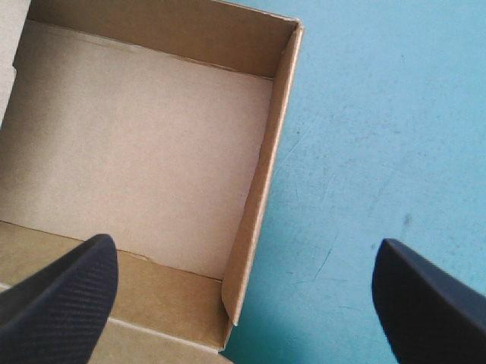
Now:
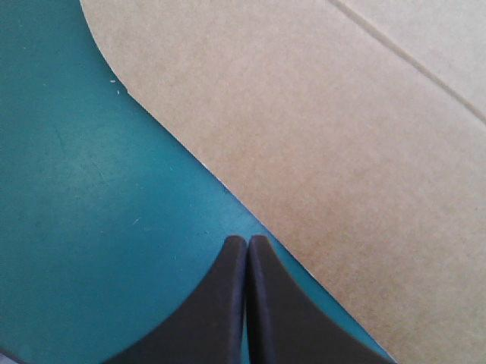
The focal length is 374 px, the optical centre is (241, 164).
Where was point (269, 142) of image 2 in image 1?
out of view
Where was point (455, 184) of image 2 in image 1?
out of view
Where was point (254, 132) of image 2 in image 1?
out of view
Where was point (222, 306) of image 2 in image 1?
on the gripper
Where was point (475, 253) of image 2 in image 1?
out of view
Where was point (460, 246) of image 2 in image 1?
out of view
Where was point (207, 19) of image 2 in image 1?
out of view
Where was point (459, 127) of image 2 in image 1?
out of view
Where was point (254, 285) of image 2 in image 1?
on the gripper
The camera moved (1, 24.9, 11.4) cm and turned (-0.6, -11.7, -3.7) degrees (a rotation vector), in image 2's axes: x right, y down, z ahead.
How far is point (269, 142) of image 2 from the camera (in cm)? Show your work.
Same point in image 1: out of view, so can't triangulate
Depth by eye ≈ 18.8 cm
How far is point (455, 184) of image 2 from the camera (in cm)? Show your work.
Same point in image 1: out of view, so can't triangulate
Depth by eye ≈ 17.0 cm
